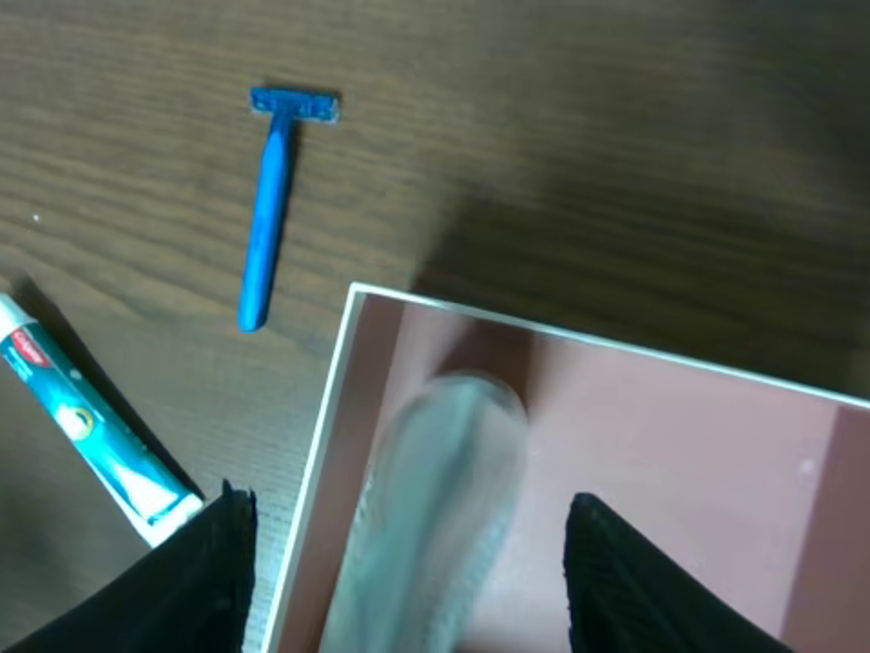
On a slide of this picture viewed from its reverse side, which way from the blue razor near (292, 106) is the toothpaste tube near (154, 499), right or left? right
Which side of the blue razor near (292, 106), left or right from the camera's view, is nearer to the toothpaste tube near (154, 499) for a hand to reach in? left
